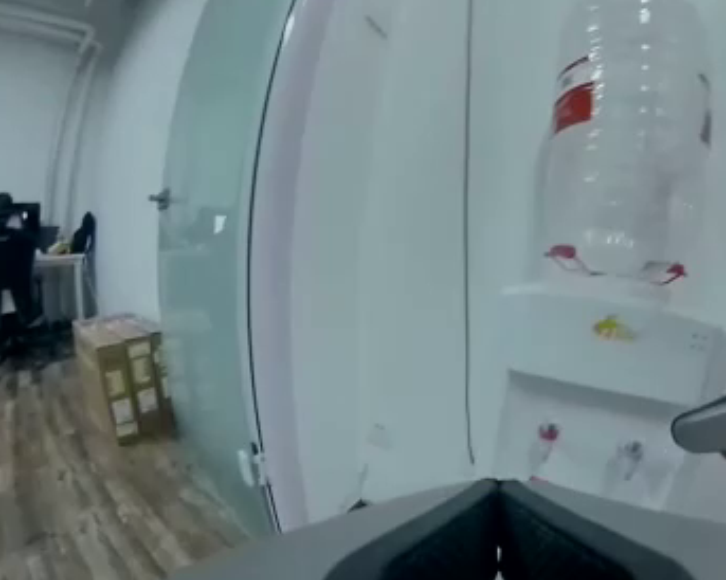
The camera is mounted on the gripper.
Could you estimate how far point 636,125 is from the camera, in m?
Roughly 0.288 m.

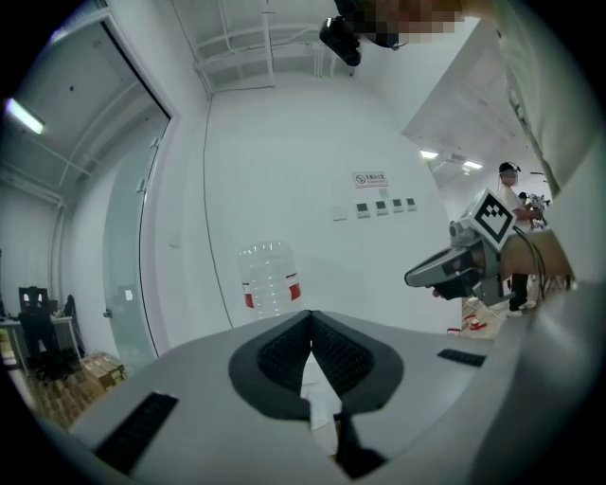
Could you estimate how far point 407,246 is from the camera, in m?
Roughly 0.828 m.

